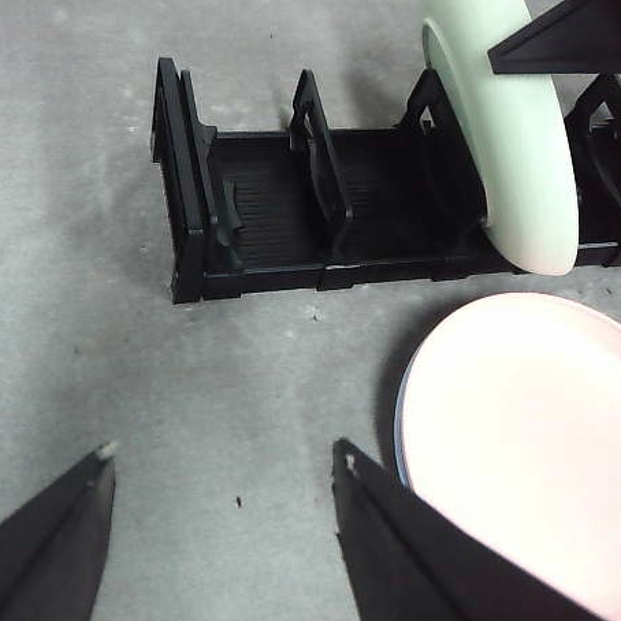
Aligning the claw with the rack at (270, 189) in the gripper frame takes three centimetres to the right and zero centimetres up.
To face the green plate at (516, 162) head-on, the arm should shift in its camera frame up.
Compared with the jaws, the pink plate at (530, 420) is off to the right.
To be in line with the green plate at (516, 162), the fingertips should slide thirteen centimetres to the right.
